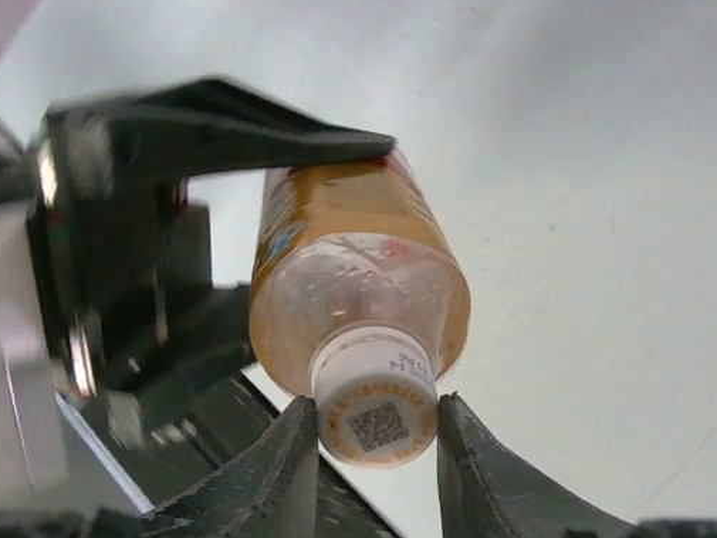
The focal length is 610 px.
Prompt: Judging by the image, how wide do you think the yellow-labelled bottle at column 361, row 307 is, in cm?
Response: 6.4

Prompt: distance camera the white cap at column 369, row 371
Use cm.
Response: 13.9

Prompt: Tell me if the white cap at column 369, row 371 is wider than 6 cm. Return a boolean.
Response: false

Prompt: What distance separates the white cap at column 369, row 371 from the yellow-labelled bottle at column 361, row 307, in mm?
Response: 30

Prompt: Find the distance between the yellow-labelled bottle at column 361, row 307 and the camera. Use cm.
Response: 16.4

